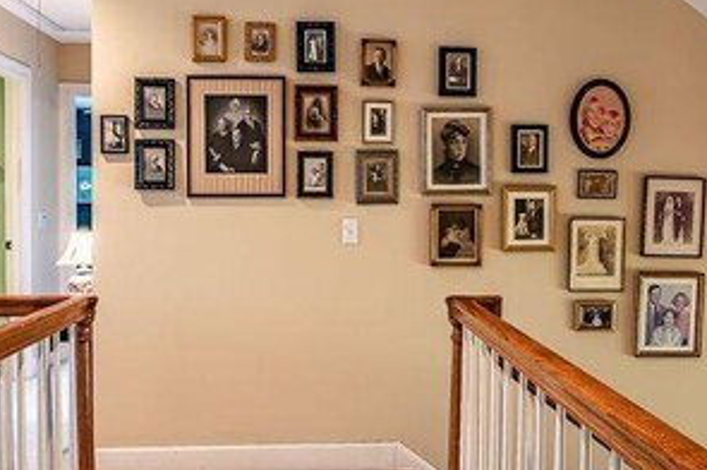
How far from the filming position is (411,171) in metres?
3.08

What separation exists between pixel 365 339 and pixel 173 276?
0.91 meters

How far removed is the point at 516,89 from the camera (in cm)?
308

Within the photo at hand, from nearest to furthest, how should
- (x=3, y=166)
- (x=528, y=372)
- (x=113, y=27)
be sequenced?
1. (x=528, y=372)
2. (x=113, y=27)
3. (x=3, y=166)

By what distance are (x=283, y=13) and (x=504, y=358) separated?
6.45ft

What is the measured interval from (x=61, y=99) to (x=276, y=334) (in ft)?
9.91

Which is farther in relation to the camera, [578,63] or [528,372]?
[578,63]

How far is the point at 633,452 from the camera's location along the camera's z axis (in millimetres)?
1080

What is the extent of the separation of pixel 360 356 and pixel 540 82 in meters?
1.49

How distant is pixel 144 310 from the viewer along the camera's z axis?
9.98 feet

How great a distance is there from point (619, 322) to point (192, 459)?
205 cm

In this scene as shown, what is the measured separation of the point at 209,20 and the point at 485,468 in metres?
2.16

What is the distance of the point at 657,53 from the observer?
3117 millimetres

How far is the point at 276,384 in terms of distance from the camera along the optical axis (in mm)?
3092

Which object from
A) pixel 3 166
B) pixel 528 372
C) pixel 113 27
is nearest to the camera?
pixel 528 372

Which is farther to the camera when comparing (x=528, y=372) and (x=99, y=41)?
(x=99, y=41)

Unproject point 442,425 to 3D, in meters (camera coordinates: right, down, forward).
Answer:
(0.40, 0.86, 3.13)

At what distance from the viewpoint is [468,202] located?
3.09 m

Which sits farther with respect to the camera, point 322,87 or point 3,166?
point 3,166

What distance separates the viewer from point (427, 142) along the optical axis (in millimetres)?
3049

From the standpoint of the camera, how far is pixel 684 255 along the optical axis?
125 inches

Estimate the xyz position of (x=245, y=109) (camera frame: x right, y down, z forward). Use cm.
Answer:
(-48, -56, 301)

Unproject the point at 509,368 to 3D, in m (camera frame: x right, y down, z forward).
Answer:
(0.38, 0.33, 1.69)
